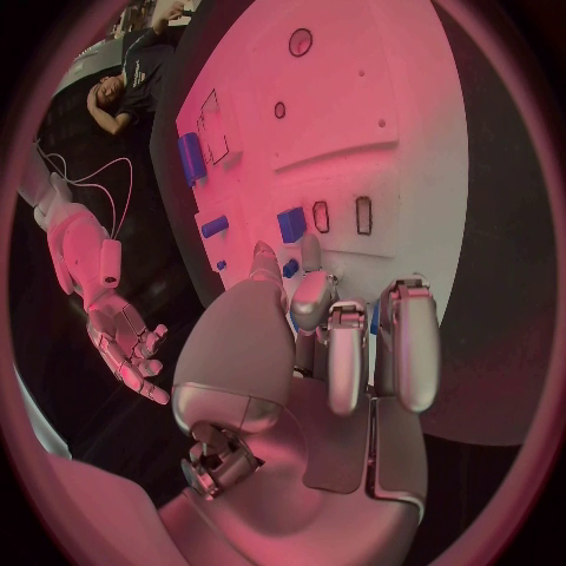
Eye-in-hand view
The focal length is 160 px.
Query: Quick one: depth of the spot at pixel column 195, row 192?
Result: approximately 25.7 cm
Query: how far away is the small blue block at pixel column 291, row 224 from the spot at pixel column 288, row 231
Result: approximately 0.5 cm
